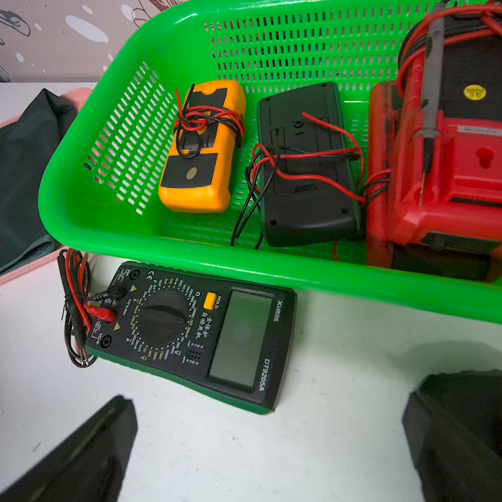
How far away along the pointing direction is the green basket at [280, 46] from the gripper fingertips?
0.283 meters in the pointing direction.
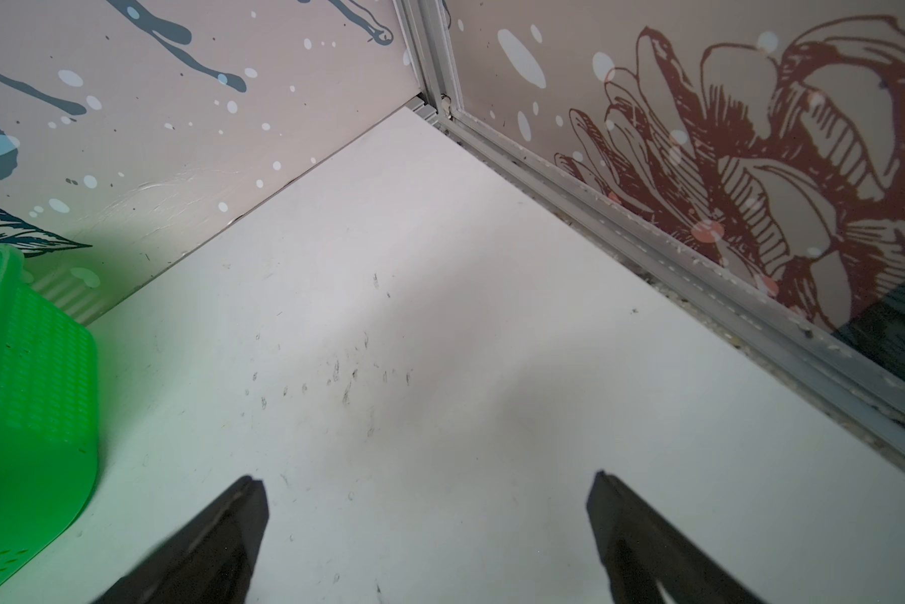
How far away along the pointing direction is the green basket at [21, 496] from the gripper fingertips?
0.071 meters in the pointing direction.
